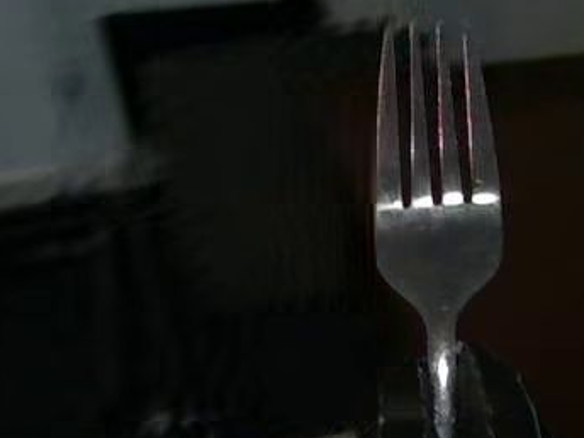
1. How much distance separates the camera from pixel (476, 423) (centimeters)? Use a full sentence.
Pixel (476, 423) appears at a camera distance of 8.3 centimeters.
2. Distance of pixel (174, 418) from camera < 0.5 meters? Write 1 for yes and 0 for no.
0
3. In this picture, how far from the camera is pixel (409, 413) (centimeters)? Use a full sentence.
Seen from the camera, pixel (409, 413) lies at a depth of 8.7 centimeters.
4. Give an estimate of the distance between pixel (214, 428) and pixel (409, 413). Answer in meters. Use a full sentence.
The Euclidean distance from pixel (214, 428) to pixel (409, 413) measures 0.937 meters.
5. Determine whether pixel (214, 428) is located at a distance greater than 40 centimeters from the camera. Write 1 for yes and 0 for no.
1
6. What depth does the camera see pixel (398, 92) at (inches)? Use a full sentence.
In camera coordinates, pixel (398, 92) has a depth of 5.5 inches.
